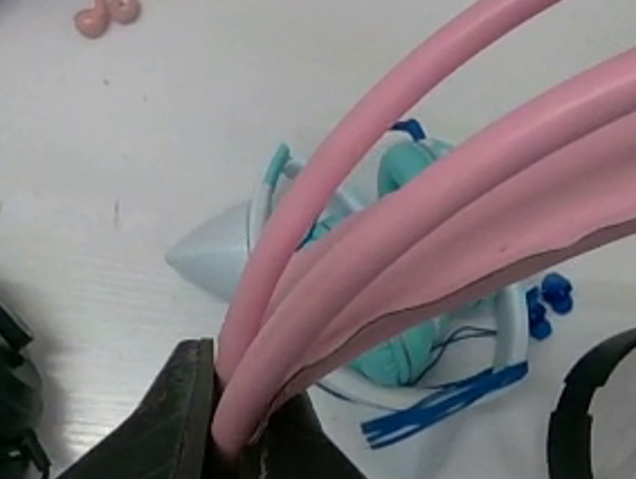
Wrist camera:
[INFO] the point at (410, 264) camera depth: 10.4 cm
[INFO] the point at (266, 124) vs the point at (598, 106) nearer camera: the point at (598, 106)
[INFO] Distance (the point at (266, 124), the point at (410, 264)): 40.5 cm
